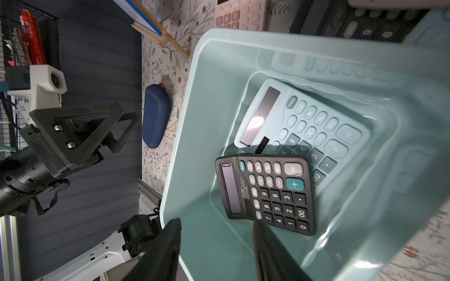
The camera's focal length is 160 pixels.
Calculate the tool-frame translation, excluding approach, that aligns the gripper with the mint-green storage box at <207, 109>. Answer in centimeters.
left: 1.7 centimeters; up: 2.1 centimeters
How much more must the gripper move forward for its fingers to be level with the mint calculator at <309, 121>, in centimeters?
14.1 centimeters
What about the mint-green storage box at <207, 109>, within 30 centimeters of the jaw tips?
yes
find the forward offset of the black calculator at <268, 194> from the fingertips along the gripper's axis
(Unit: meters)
0.125 meters
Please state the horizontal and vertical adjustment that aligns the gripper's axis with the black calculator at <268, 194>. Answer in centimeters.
right: 7.8 centimeters; down: 10.0 centimeters
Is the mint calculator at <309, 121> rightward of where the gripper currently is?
yes
